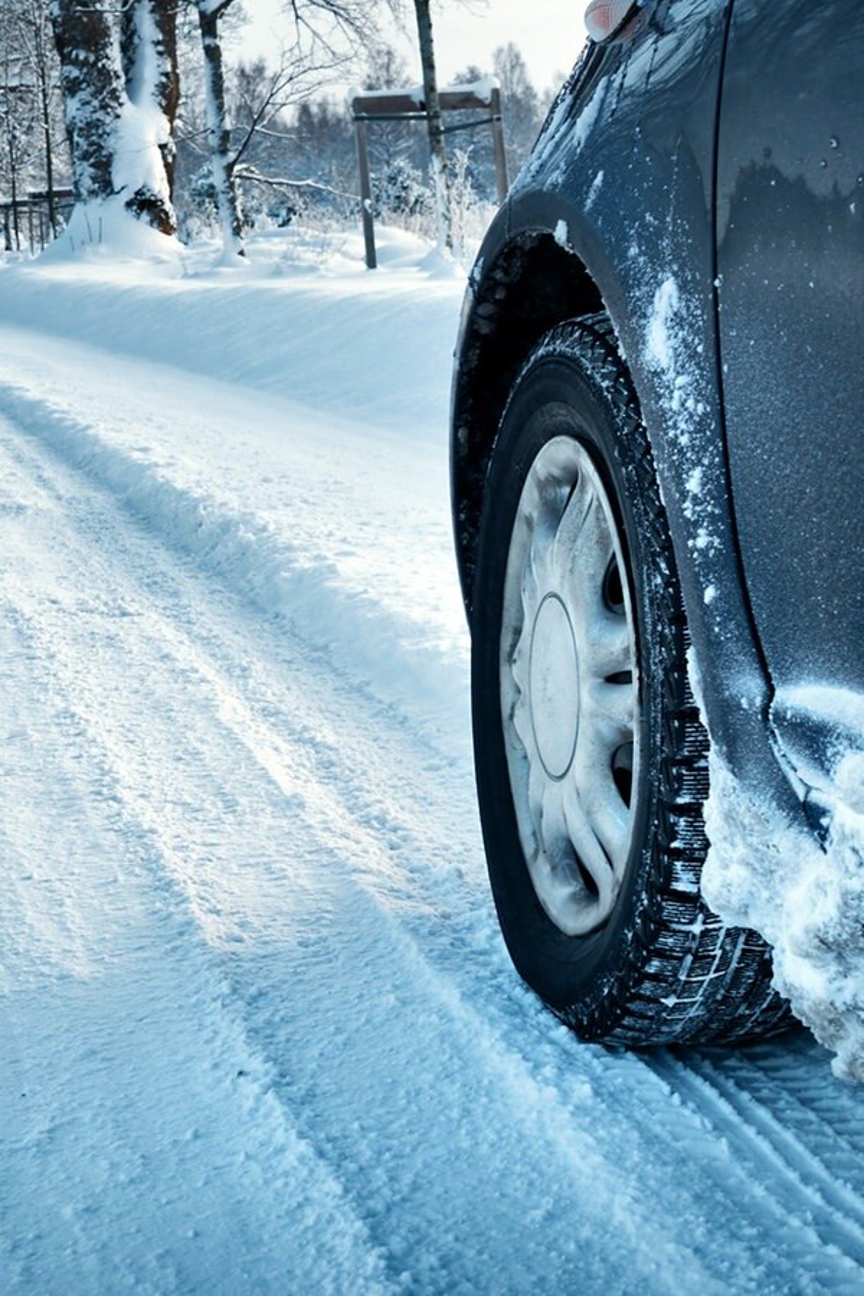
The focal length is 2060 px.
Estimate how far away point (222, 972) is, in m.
1.844
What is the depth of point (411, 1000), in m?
1.822
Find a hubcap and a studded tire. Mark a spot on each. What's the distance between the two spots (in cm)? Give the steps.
Hubcap: pixel (569, 687), depth ≈ 177.3 cm
Studded tire: pixel (668, 788), depth ≈ 167.1 cm
Gap across the image ≈ 10.9 cm
Depth gap = 177.3 - 167.1 = 10.2 cm
Straight-line distance = √(gap across the image² + depth gap²) = √(10.9² + 10.2²) = 14.9 cm
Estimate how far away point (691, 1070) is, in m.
1.768
